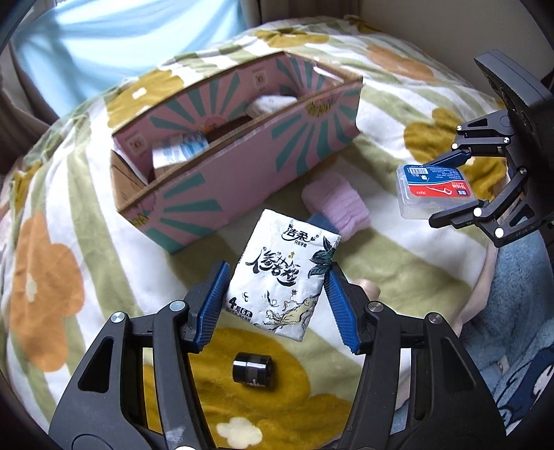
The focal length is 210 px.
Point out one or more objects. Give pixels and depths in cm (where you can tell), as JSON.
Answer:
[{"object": "white printed tissue packet", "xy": [282, 277], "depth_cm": 10.4}, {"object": "floral fleece blanket", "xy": [45, 277]}]

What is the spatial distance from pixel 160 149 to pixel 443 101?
57.4cm

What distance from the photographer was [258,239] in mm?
113

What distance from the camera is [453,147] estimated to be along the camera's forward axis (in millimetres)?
150

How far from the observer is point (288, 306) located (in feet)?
0.321

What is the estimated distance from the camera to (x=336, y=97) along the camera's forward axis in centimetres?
21.4

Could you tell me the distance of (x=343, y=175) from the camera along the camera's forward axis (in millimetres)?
287

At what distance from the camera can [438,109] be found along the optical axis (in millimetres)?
318

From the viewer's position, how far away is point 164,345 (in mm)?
54

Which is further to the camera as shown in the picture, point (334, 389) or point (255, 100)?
point (255, 100)

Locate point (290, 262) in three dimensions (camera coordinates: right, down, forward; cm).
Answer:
(0.7, 2.6, 10.7)

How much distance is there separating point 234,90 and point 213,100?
0.037 metres

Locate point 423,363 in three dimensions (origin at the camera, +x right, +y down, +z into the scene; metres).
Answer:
(0.054, 0.056, 0.049)

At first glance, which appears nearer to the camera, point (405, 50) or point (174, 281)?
point (174, 281)

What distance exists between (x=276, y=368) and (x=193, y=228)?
173mm

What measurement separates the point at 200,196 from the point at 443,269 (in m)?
0.283

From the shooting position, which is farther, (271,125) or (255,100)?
(255,100)

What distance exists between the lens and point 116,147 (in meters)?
0.216
